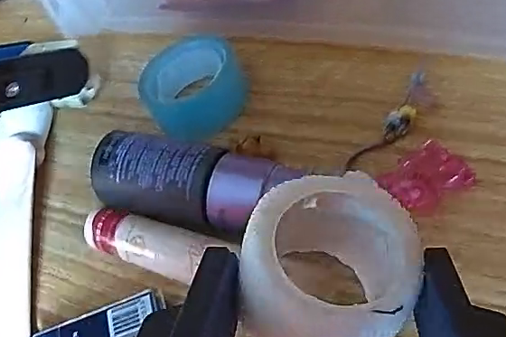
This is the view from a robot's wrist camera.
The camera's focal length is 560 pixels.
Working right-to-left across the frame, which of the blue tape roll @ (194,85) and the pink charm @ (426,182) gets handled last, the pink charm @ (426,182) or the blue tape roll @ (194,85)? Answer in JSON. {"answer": "the blue tape roll"}
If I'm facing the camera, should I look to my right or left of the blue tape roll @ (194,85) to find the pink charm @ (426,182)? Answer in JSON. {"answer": "left"}
